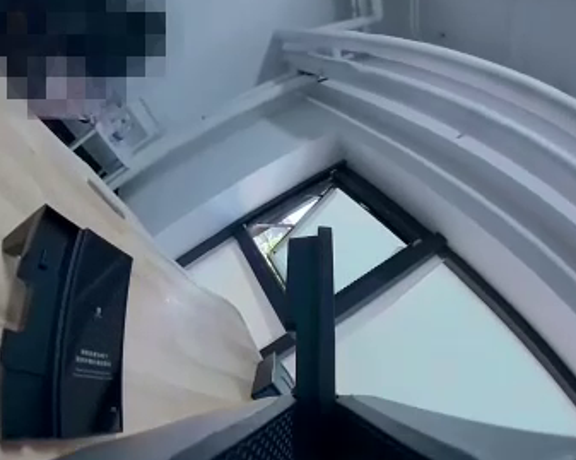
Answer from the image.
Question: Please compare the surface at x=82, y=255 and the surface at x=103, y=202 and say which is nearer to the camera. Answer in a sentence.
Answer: That's the surface at x=82, y=255.

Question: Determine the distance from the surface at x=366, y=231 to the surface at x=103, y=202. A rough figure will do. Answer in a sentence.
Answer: It comes to 144 cm.

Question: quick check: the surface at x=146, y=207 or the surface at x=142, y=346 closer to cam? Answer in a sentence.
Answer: I'd say the surface at x=142, y=346.

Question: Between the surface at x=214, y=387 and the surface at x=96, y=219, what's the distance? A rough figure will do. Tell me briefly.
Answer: About 40 cm.

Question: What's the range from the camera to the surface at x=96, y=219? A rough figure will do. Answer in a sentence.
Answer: It's 45 cm away.

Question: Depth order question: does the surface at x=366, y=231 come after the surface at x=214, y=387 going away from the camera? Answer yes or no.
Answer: yes

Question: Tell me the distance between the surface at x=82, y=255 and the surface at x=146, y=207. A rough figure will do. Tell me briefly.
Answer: Close to 189 cm.

